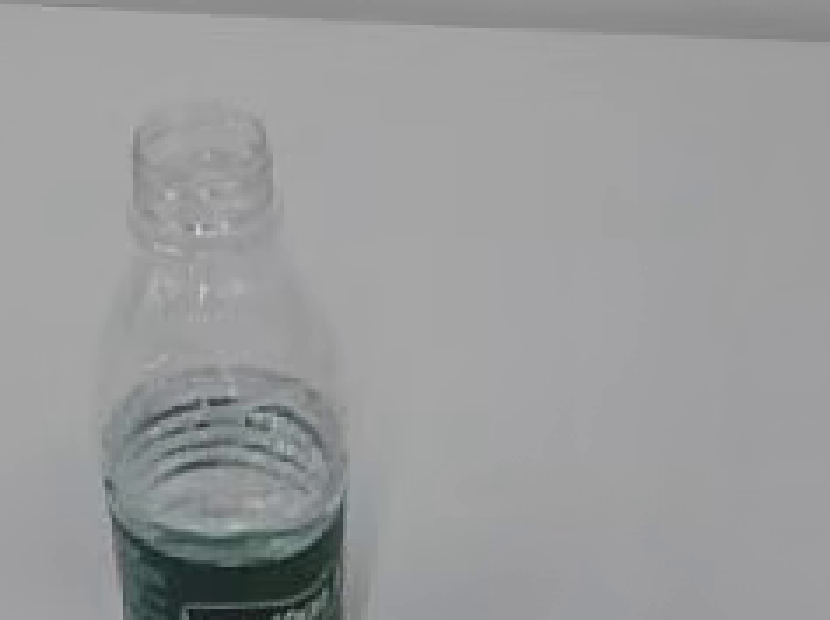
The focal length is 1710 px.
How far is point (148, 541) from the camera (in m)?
0.41
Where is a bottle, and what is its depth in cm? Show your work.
Location: (225, 439)
Edges: (98, 430), (343, 424)
Size in the image = √((343 − 98)² + (430 − 424)²) = 245 px
Physical size ≈ 5.7 cm
Distance = focal length × physical size / size in the image = 1710 × 5.7 / 245 = 39.8 cm
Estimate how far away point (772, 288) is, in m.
0.58
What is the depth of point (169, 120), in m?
0.36
